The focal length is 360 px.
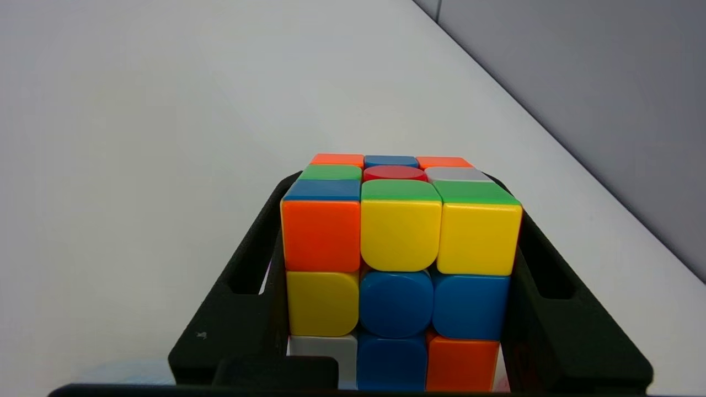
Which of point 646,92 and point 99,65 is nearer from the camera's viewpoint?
point 646,92

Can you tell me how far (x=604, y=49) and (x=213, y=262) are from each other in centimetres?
29.6

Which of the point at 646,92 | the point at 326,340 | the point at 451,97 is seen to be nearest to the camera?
the point at 326,340

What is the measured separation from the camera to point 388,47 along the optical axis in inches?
14.03

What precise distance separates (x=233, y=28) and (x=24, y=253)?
0.908 feet

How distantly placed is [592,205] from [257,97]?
28.8cm

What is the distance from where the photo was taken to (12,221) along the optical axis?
254 millimetres

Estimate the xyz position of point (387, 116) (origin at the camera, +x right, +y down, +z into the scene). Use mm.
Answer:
(29, -72, 306)

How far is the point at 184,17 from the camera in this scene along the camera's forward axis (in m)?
0.388

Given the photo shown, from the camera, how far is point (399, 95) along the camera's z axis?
32.0 cm

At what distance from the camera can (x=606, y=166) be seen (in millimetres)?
272

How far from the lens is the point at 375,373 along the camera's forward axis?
103 millimetres

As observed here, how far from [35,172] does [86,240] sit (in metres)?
0.086

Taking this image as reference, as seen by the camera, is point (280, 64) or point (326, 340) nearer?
point (326, 340)

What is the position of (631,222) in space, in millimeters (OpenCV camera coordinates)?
(206, 16, 262)

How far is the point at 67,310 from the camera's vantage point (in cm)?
22.2

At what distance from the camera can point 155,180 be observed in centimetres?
27.3

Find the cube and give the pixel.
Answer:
(397,259)
